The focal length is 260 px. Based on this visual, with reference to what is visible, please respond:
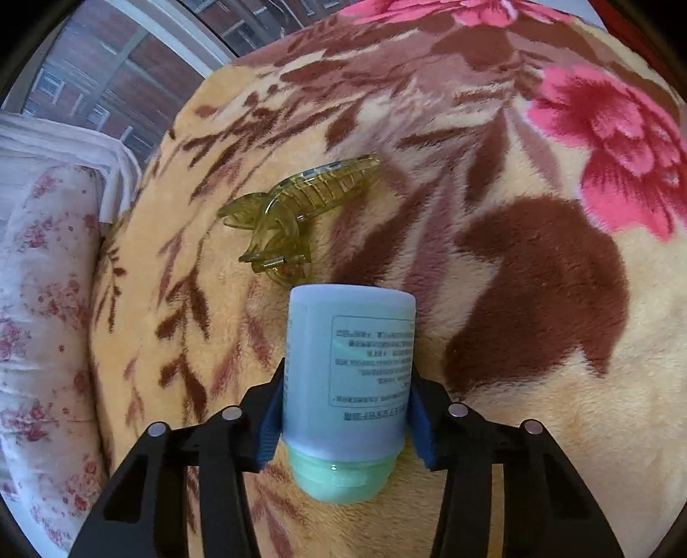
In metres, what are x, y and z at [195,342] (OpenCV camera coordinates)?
(-0.100, 0.030, 0.154)

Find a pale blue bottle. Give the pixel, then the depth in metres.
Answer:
(350, 386), 0.078 metres

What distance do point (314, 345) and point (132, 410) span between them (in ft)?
0.814

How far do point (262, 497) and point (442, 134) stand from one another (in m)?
0.230

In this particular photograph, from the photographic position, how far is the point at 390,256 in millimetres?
117

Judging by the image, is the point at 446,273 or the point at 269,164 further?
the point at 269,164

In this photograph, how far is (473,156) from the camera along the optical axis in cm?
10.9

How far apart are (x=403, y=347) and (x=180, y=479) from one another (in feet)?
0.282

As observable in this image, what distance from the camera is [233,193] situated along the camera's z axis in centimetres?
17.7

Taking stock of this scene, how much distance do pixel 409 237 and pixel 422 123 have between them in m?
0.079

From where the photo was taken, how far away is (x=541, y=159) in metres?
0.094

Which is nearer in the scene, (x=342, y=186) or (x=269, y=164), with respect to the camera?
(x=342, y=186)

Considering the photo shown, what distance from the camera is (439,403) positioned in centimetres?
8.1

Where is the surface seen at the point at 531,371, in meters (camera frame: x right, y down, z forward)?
(0.076, 0.030, 0.085)

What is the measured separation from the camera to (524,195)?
9.7cm

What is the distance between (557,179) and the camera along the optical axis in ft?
0.295

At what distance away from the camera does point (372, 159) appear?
12.4 cm

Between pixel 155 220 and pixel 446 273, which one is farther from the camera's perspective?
pixel 155 220

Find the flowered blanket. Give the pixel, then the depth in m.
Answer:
(533, 390), 0.083 m
